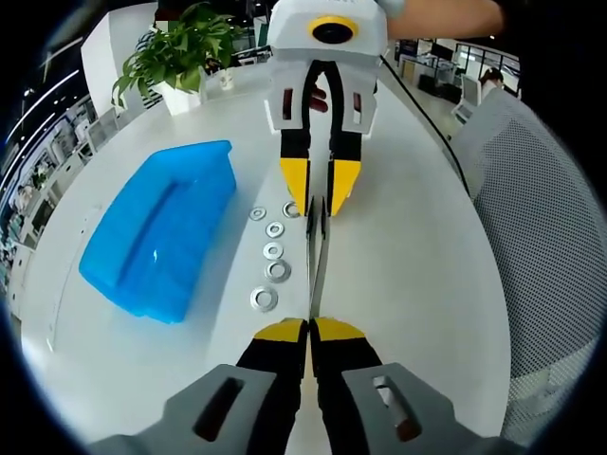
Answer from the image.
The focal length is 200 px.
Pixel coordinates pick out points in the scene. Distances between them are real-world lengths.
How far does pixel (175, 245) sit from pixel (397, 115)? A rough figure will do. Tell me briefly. As the crow flies, pixel (397, 115) to pixel (175, 245) is 427mm.
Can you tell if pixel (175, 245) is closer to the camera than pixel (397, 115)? yes
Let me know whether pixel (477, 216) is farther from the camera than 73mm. yes
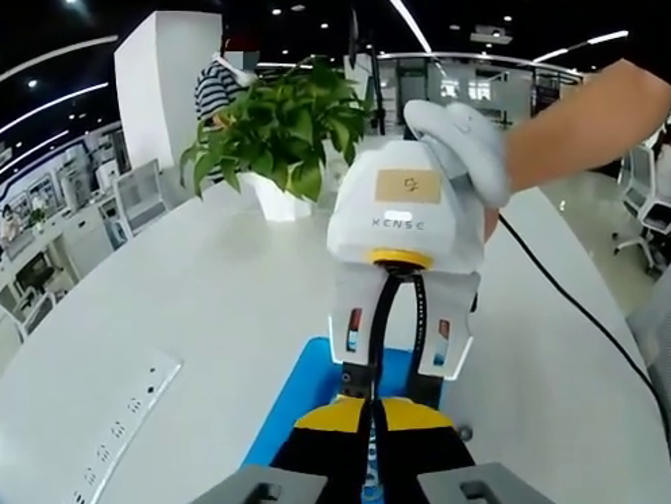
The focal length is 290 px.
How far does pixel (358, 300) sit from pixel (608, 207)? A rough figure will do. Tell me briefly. As the crow flies, pixel (608, 207) to pixel (358, 300) is 3766mm.
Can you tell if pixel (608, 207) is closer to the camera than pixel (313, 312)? no
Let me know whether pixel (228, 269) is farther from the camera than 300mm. yes
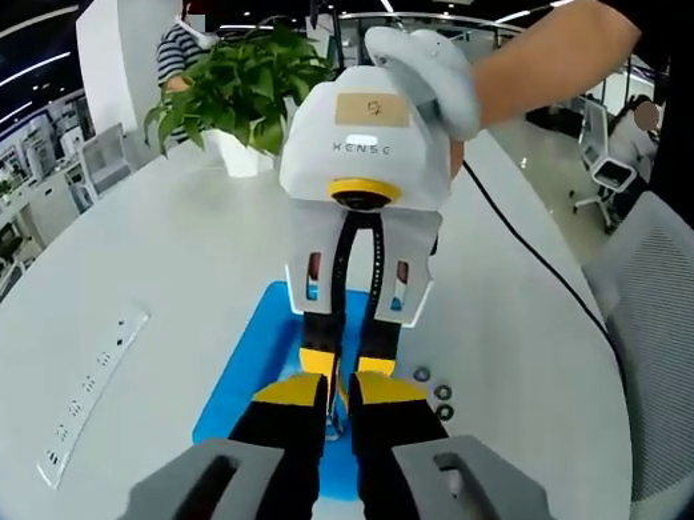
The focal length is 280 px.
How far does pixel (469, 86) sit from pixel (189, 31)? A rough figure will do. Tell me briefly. As the crow flies, pixel (189, 31) to pixel (469, 86) is 1440mm.
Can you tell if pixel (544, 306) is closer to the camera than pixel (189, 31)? yes
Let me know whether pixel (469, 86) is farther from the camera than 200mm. no
